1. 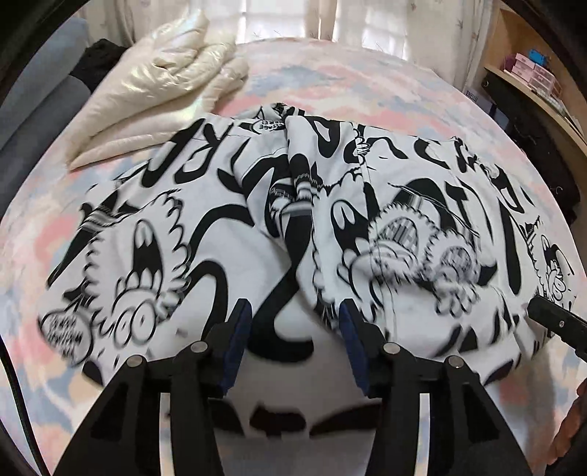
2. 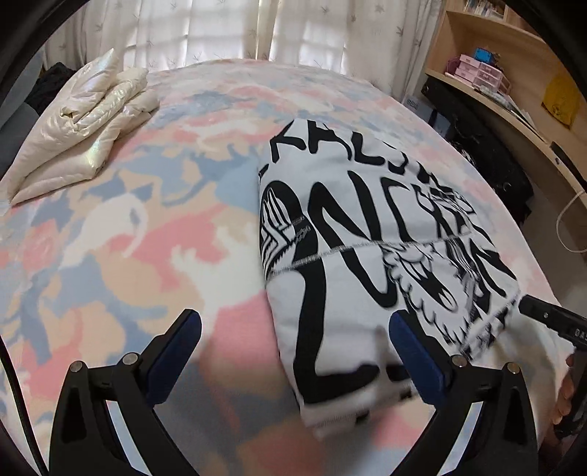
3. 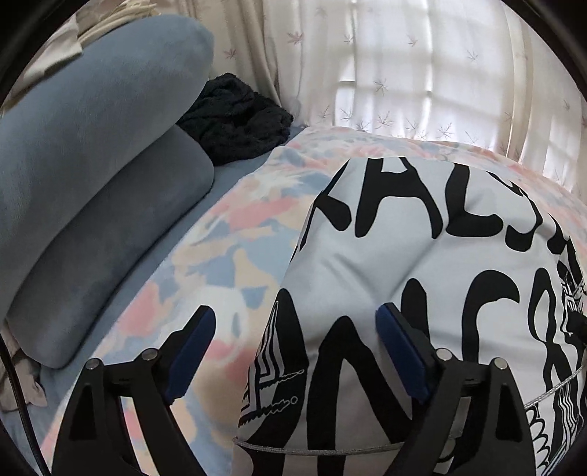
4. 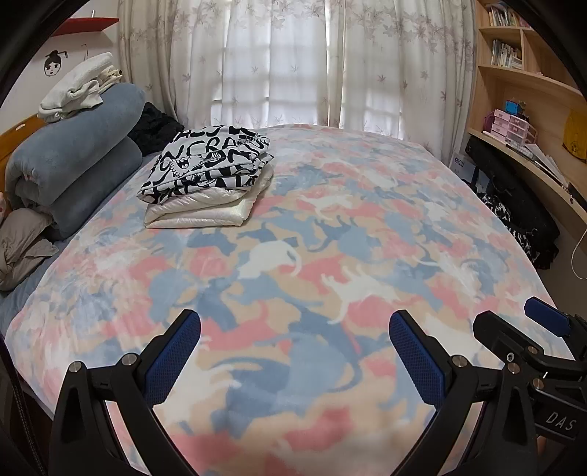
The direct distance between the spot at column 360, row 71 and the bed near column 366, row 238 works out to one hundred eighteen centimetres.
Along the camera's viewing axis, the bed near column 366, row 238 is forty-nine centimetres out.
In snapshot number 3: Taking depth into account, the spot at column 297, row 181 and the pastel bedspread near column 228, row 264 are twenty-three centimetres apart.
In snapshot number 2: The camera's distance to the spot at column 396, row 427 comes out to thirteen centimetres.
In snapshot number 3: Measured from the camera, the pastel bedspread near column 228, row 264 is thirty-one centimetres away.
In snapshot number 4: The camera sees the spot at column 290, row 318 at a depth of thirty-three centimetres.
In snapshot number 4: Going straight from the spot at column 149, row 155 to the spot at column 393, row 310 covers one hundred twenty-seven centimetres.
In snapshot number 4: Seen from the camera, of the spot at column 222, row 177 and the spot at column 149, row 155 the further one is the spot at column 149, row 155.
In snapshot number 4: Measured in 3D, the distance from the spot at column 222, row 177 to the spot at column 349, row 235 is thirty-one centimetres.
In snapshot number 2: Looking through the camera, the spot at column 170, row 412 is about twelve centimetres away.
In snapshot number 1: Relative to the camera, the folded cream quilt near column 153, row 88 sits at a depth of nineteen centimetres.
